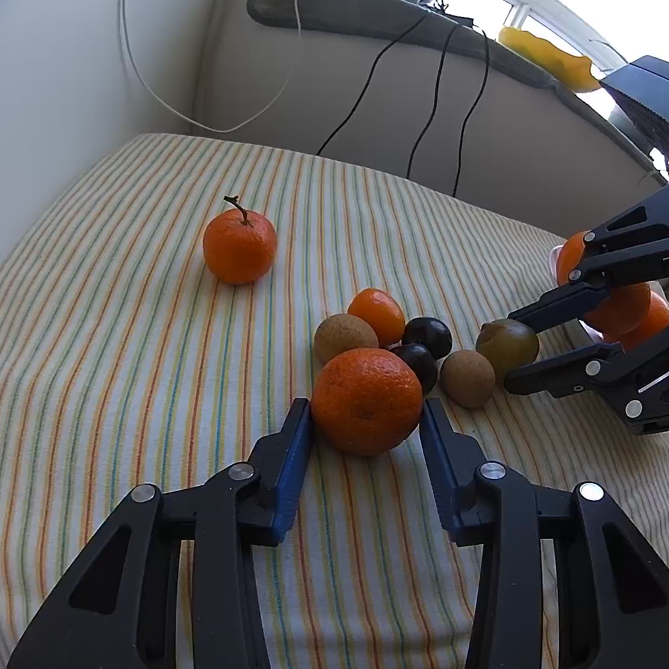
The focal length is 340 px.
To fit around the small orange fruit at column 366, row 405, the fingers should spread 1.4 inches.
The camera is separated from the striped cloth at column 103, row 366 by 4.1 inches.
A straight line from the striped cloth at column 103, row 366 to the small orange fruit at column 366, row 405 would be 4.2 inches long.
